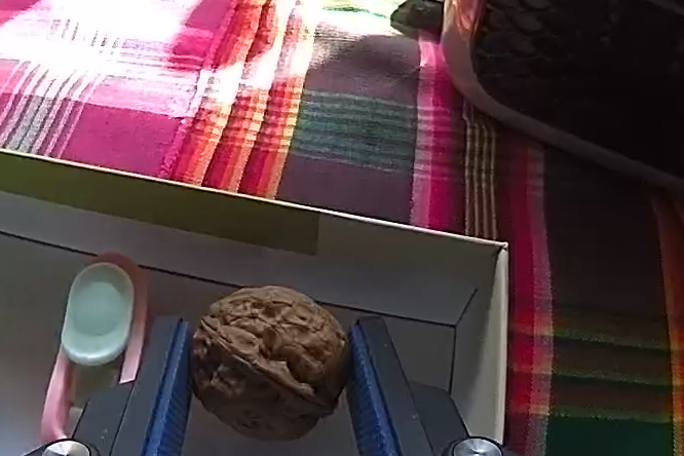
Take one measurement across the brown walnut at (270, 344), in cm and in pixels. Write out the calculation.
Actual size ≈ 2.9 cm
Opposite edges: (270, 286), (270, 441)
Size in pixels = 441 − 286 = 155 px
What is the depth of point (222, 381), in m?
0.11
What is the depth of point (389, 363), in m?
0.10
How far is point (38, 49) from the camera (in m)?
0.21
